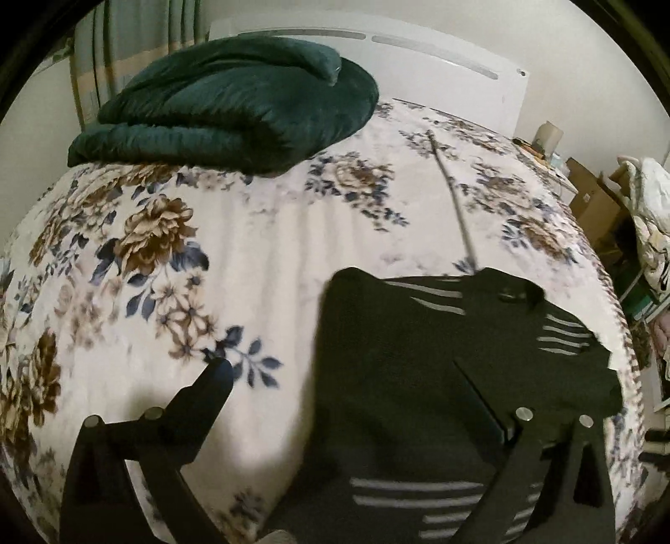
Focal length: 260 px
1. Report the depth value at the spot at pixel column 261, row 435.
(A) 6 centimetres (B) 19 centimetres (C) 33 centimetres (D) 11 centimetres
(B)
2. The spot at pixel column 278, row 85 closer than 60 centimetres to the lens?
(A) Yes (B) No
(A)
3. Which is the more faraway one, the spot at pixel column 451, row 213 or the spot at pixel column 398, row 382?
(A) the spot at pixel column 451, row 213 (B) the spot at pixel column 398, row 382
(A)
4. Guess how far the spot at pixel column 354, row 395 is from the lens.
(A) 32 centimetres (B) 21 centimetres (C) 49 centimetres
(B)
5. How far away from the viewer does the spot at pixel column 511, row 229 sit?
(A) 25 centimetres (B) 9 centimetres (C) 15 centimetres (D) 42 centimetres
(D)
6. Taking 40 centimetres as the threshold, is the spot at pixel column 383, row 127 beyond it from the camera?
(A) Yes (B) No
(A)
